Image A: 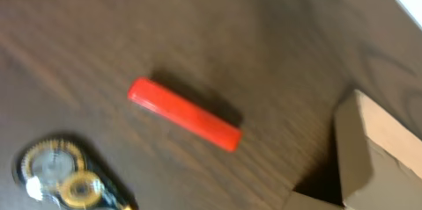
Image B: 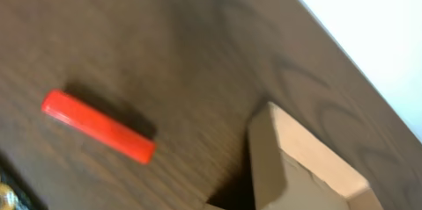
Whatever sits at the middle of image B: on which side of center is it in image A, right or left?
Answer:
right
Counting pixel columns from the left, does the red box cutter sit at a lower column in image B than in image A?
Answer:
yes
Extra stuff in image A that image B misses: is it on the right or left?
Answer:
left
